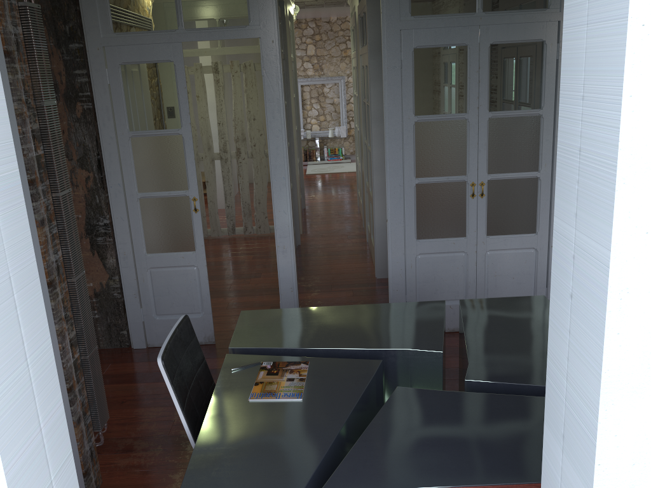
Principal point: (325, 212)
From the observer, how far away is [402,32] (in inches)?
145

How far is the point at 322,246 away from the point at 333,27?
6752 mm

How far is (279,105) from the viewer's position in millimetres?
3784

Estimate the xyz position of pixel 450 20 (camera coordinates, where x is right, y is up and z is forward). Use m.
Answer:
(0.81, 1.25, 3.65)

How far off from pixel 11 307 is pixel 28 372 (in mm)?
130

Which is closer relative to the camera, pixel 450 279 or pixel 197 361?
pixel 197 361

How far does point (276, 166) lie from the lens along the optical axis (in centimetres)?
389

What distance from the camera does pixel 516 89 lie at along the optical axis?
3.79 meters

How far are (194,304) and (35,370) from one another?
3.21 metres

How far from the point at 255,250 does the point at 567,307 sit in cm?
560

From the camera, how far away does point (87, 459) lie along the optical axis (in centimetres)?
268

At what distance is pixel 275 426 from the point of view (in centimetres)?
213

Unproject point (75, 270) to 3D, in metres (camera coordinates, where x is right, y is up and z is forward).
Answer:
(-1.15, -0.27, 2.59)

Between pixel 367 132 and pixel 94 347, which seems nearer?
pixel 94 347

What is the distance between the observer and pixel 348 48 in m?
11.8

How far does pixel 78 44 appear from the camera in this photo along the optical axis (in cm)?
371

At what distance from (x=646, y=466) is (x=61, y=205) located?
2.32 m

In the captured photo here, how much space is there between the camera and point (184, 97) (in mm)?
3783

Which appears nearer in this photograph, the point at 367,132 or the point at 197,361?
the point at 197,361

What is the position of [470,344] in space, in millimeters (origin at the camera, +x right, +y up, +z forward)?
(686, -625, 2659)

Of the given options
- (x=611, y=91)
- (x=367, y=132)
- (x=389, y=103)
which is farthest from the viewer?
(x=367, y=132)

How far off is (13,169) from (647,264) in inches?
45.2

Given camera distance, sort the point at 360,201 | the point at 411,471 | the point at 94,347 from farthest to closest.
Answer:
the point at 360,201
the point at 94,347
the point at 411,471
